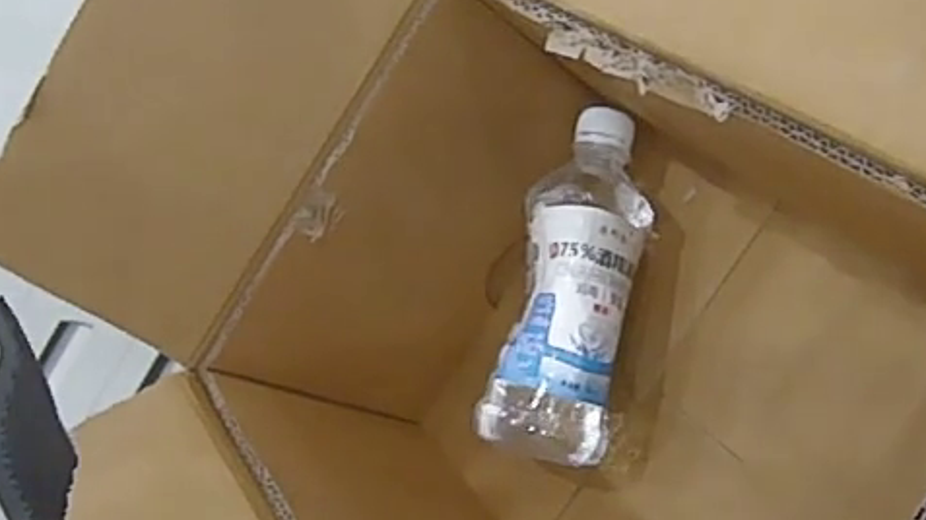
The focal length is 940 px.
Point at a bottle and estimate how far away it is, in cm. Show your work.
Position in the image: (589, 226)
Edge pixels: (535, 457), (618, 112)
Span in the image = sqrt((618 - 535)^2 + (457 - 112)^2) = 355 px
Real span ≈ 16.9 cm
Distance from the camera = focal length * real span / span in the image = 940 * 16.9 / 355 = 44.7 cm
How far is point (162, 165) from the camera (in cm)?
42.1
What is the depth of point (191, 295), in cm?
44.2
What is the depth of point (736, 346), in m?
0.44
